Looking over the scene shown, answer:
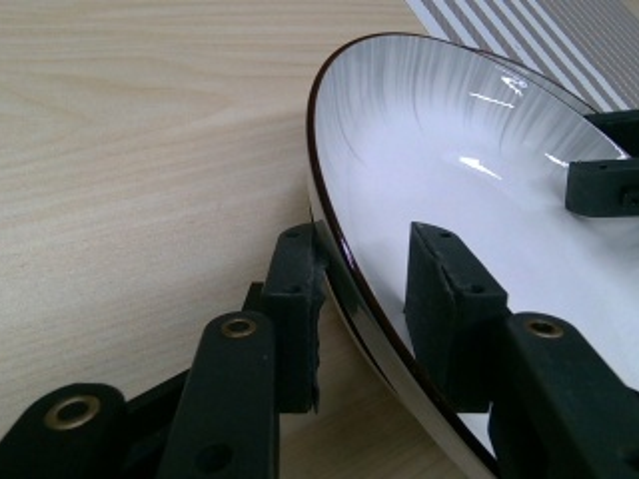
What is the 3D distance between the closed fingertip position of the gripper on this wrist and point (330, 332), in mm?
45

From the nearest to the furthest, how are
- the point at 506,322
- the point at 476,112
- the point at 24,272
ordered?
the point at 506,322 < the point at 24,272 < the point at 476,112

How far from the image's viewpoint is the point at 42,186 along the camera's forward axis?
0.471ft

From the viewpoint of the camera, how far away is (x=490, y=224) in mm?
189

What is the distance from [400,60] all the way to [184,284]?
12.2cm

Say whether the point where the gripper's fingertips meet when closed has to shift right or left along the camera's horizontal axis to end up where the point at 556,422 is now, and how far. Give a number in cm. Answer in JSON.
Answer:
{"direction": "right", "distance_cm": 1.7}

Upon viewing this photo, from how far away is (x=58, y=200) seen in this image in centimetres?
14.3

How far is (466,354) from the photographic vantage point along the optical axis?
76 millimetres

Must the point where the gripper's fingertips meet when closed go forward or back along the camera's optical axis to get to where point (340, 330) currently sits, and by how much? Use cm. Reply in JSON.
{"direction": "forward", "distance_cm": 3.6}

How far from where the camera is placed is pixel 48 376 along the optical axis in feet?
0.390

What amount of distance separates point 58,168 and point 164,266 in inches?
1.98

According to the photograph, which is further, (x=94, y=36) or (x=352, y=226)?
(x=94, y=36)

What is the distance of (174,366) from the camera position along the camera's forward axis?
13.0 centimetres

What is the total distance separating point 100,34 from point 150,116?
0.156ft

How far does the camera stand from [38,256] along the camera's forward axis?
0.133 meters

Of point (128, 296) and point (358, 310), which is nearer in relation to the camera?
point (358, 310)

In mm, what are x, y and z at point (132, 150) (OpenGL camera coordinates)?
(-69, 33, -161)

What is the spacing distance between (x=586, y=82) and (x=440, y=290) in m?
0.314

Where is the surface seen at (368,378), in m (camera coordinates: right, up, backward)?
(0.017, -0.047, -0.147)

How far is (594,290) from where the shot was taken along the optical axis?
18.7 cm

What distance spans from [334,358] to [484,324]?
8.0 cm

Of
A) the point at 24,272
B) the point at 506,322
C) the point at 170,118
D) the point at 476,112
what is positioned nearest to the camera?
the point at 506,322

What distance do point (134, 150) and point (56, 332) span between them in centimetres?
7.0

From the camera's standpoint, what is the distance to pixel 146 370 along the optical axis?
127 mm

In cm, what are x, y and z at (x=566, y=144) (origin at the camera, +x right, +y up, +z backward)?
(11.9, 4.6, -20.5)

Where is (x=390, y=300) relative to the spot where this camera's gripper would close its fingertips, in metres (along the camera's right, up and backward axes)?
(0.011, -0.012, -0.028)
